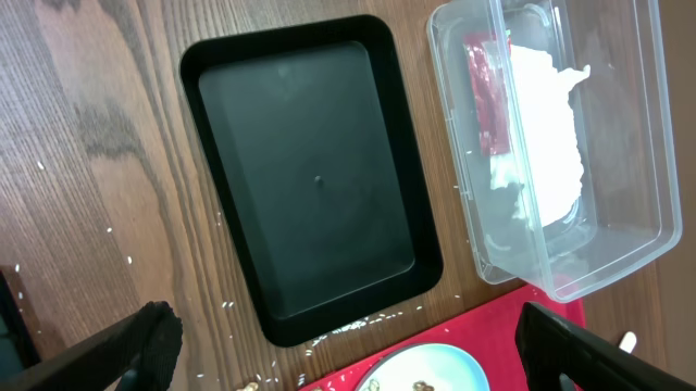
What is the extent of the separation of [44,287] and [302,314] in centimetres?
22.1

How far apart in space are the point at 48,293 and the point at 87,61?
196 mm

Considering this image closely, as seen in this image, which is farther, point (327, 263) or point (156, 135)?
point (327, 263)

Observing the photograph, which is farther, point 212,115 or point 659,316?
point 659,316

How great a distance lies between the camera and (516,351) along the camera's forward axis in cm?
44.6

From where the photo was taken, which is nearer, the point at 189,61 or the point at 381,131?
the point at 189,61

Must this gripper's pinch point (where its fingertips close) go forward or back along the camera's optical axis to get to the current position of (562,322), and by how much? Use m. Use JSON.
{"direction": "back", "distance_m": 0.017}

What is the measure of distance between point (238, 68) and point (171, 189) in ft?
0.410

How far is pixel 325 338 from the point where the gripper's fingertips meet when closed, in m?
0.296

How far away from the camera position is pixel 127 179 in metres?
0.302

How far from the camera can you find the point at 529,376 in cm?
9.0

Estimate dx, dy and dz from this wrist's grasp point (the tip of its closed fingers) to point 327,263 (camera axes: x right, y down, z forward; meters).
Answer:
(-0.020, 0.035, 0.265)

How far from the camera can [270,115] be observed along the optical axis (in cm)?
33.3

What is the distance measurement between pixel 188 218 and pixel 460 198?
0.288 meters

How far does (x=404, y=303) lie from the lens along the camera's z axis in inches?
15.50

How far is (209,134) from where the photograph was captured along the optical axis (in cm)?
31.6

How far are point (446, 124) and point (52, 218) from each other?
1.249ft

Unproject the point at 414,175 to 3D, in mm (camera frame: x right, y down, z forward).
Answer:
(68, -22, 361)

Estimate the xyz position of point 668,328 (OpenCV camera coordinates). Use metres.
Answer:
(0.492, 0.204, 0.538)

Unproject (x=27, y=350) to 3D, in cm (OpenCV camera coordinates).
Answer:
(-25.0, 12.0, 27.3)

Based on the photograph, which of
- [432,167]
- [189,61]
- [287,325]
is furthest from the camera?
[432,167]

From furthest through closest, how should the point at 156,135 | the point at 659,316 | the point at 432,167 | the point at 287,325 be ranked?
the point at 659,316 > the point at 432,167 > the point at 287,325 > the point at 156,135

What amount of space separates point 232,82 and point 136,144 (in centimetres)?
9.9

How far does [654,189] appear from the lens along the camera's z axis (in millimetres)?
379

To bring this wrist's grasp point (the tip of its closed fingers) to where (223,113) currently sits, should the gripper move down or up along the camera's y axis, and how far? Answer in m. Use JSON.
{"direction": "up", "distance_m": 0.109}

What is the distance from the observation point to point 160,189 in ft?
1.018

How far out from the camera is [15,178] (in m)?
0.278
